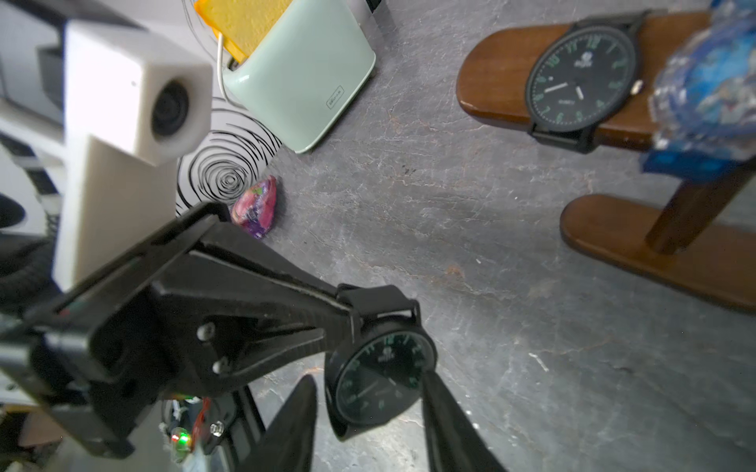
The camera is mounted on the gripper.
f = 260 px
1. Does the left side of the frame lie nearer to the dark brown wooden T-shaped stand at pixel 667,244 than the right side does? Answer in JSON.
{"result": "no"}
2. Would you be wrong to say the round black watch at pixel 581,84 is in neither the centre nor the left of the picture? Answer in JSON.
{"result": "no"}
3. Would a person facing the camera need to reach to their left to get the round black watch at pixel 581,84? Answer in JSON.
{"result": "yes"}
